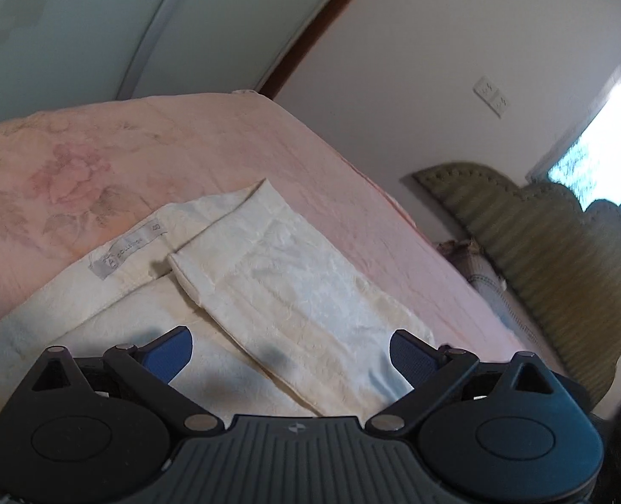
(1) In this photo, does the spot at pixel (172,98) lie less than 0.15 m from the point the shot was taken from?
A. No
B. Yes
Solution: A
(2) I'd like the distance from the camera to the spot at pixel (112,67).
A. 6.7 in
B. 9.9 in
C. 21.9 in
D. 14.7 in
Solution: C
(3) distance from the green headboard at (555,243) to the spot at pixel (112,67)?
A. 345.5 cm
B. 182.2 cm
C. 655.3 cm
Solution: B
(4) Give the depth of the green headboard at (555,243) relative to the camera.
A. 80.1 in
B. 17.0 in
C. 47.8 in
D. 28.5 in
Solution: C
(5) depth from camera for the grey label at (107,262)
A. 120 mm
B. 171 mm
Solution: B
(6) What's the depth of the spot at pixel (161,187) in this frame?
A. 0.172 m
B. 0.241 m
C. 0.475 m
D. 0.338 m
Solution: B
